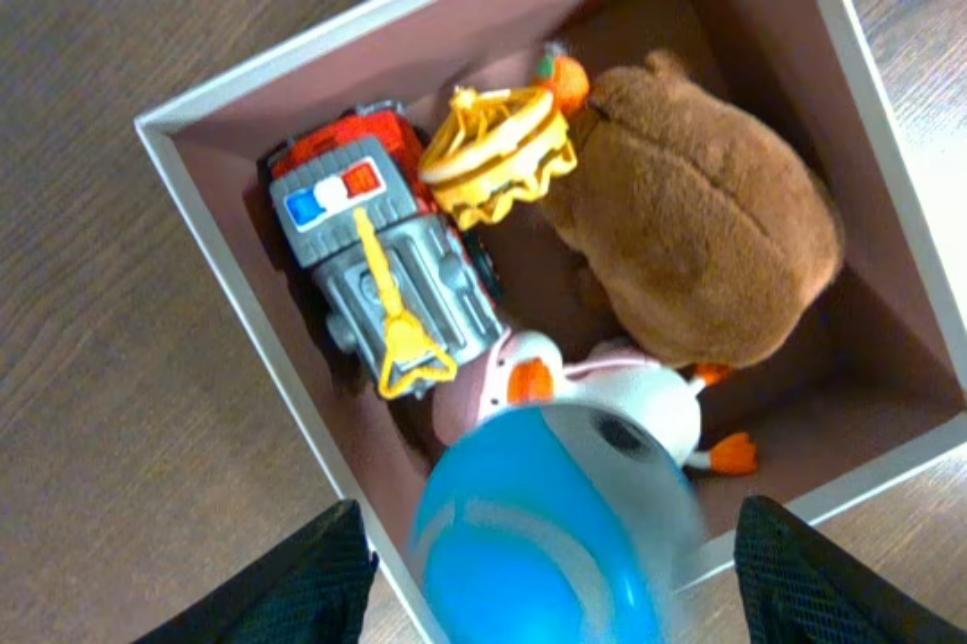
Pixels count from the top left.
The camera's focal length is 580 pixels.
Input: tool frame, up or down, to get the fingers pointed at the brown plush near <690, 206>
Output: up
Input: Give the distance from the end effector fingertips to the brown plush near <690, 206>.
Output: 106 mm
